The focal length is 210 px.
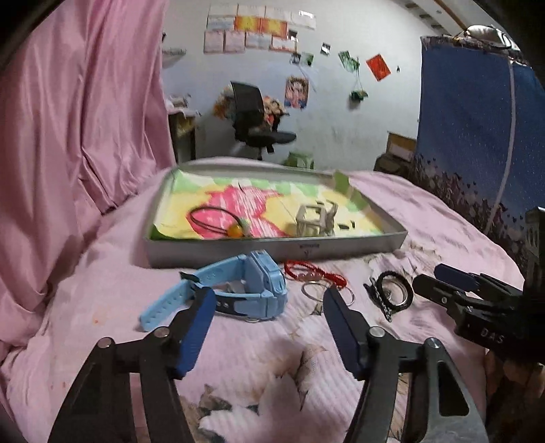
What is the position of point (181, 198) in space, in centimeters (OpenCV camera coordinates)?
(-13.8, -6.2, 30.7)

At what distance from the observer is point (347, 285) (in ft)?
0.650

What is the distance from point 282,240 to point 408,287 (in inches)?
6.50

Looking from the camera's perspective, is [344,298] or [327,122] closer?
[344,298]

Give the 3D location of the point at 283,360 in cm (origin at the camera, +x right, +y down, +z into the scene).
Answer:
(0.8, 7.0, 10.6)

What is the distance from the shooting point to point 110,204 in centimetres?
49.5

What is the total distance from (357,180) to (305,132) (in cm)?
181.2

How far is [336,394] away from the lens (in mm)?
92

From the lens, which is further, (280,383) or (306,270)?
(306,270)

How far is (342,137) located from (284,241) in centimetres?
250.3

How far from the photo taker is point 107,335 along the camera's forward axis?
104 mm

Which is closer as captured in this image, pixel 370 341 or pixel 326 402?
pixel 370 341

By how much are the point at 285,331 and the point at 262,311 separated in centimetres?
2.1

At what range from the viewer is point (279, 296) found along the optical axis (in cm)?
13.9

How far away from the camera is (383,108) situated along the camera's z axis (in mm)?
2062

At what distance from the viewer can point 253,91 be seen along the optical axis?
1.659 m

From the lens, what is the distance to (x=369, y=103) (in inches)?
78.95

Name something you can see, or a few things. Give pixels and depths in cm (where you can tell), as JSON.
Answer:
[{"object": "light-blue watch", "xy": [238, 289]}, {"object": "red cord bracelet", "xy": [306, 271]}, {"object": "grey tray", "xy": [272, 248]}, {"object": "amber bead", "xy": [235, 229], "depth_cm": 23.1}, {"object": "pink curtain", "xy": [85, 119]}, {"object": "blue starry cloth", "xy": [477, 136]}]
